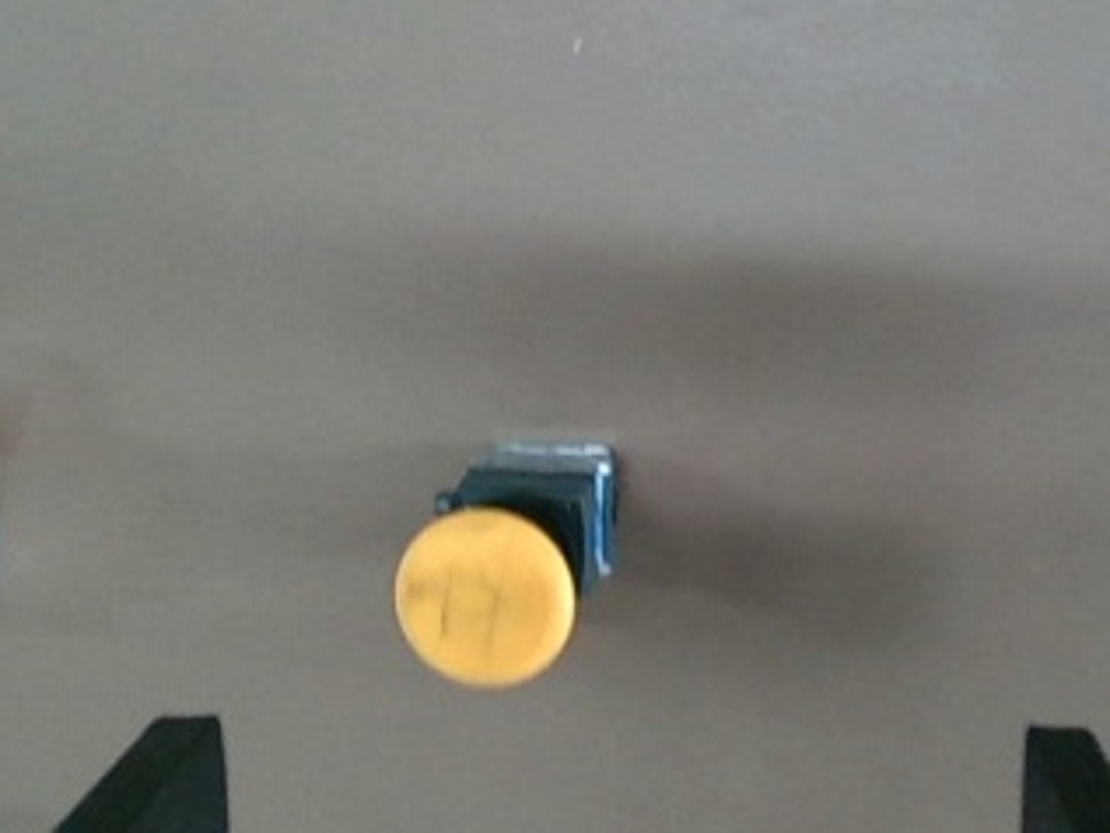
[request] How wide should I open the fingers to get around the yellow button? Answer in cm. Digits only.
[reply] 3.9
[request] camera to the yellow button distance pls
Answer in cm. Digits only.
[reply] 29.0
